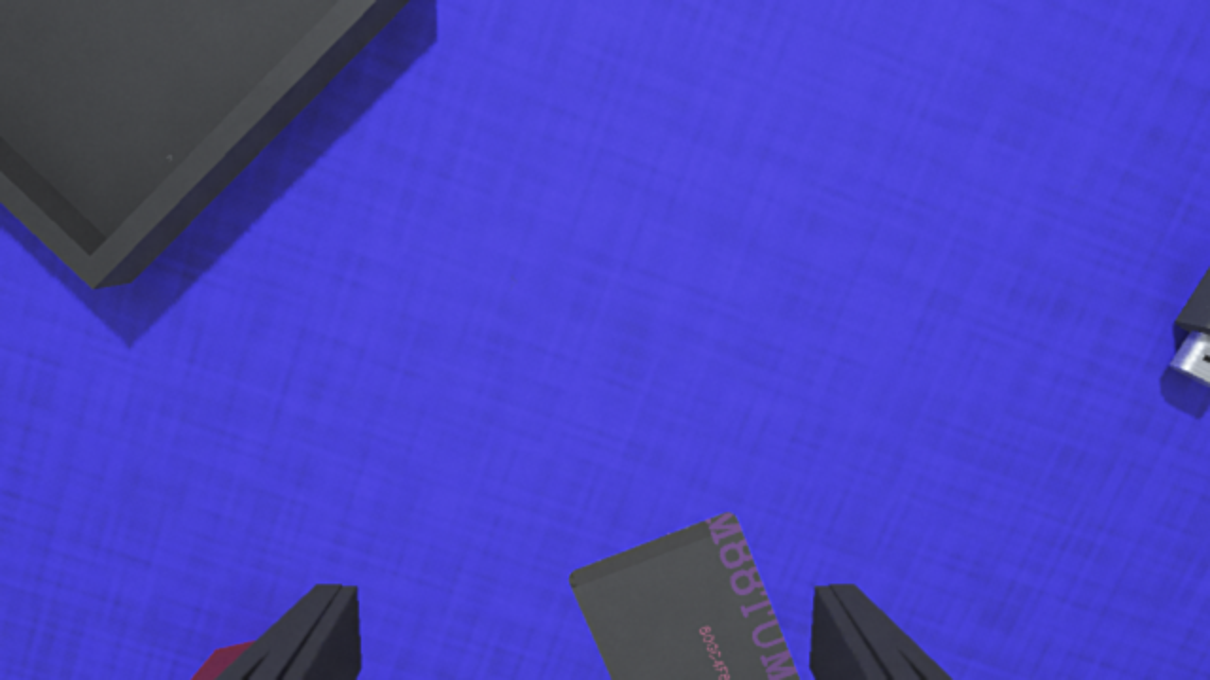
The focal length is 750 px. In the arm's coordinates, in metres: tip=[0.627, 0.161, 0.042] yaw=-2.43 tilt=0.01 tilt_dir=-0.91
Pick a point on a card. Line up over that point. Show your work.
Card: at (685, 609)
Spot straight below the gripper: (588, 429)
Gap right in the image ≈ 0.029 m
Gap up in the image ≈ -0.057 m
Image right, in the arm's axes = (cos(yaw), sin(yaw)) = (cos(-2.43), sin(-2.43)) = (-0.757, -0.653)
Image up, in the arm's axes = (-sin(yaw), cos(yaw)) = (0.653, -0.757)
Move = gap right × image right + gap up × image up = 0.029 × (-0.757, -0.653) + (-0.057) × (0.653, -0.757) = (-0.059, 0.024) m
New position = tip + move = (0.627, 0.161) + (-0.059, 0.024) = (0.568, 0.185) m
Length of the move = √((-0.059)² + 0.024²) = 0.064 m
Lined up to begin with (within 0.02 m)? 0.064 ≥ 0.02, so no
